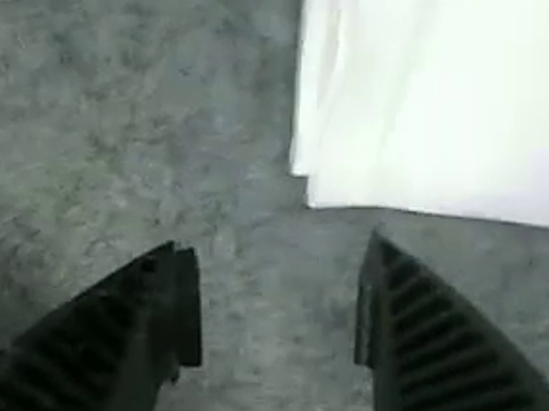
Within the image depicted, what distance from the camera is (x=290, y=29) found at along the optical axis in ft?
0.633

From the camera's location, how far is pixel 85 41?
0.190 m

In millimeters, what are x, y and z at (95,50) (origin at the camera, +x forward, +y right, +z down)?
(191, -40, -34)

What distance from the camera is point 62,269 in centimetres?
21.7

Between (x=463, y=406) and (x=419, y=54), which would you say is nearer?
(x=463, y=406)

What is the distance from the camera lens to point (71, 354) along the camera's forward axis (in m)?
0.108

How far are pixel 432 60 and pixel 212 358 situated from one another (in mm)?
97

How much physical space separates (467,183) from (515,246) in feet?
0.077

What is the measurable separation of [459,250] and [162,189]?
77 millimetres

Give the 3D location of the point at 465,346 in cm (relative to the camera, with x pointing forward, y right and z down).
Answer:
(10.9, 2.3, 1.7)

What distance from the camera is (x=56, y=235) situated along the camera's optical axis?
21.2 cm

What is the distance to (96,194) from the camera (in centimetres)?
20.8

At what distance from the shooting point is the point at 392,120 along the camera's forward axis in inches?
8.09

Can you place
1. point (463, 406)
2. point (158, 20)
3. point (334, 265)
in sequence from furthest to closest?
point (334, 265)
point (158, 20)
point (463, 406)

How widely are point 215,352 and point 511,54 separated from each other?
0.349 ft

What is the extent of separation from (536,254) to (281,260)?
0.066 meters

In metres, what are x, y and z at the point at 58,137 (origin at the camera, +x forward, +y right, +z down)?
(0.200, -0.050, -0.016)

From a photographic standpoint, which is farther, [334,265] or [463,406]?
[334,265]

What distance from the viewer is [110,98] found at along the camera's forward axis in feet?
0.646

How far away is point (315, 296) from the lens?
22.7 centimetres

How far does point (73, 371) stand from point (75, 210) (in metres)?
0.108

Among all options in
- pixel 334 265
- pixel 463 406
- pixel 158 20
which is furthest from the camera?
pixel 334 265
